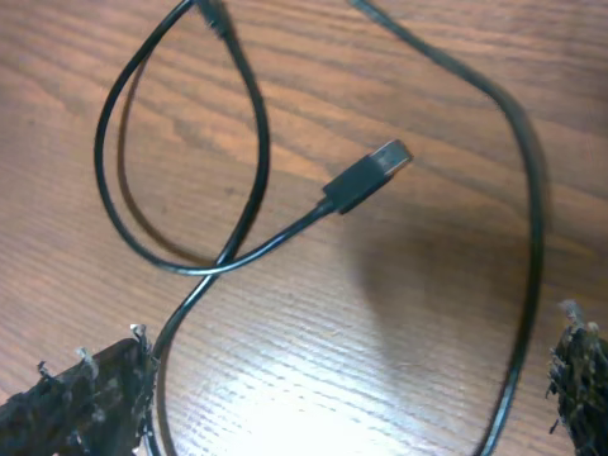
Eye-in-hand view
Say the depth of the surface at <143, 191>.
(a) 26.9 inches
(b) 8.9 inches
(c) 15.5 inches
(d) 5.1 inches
b
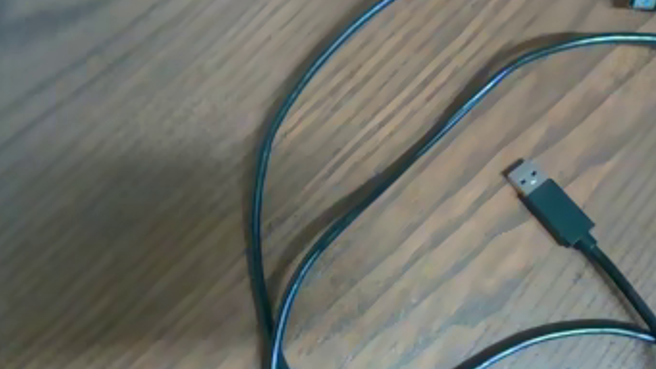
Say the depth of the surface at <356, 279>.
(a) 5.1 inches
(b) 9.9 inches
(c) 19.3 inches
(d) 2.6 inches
b
